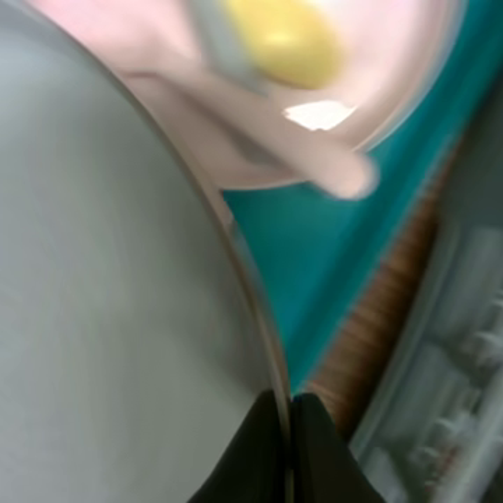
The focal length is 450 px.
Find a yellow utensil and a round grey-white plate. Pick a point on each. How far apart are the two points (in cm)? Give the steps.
Yellow utensil: at (284, 39), depth ≈ 19.2 cm
Round grey-white plate: at (27, 280), depth ≈ 12.9 cm
Gap across the image ≈ 12.2 cm
Depth gap = 19.2 − 12.9 = 6.3 cm
Total distance = √(gap across the image² + depth gap²) = √(12.2² + 6.3²) = 13.7 cm
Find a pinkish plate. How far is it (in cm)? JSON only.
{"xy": [324, 104], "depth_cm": 20.4}
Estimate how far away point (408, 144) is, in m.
0.21
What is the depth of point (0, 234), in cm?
12.7
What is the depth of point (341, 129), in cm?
20.4
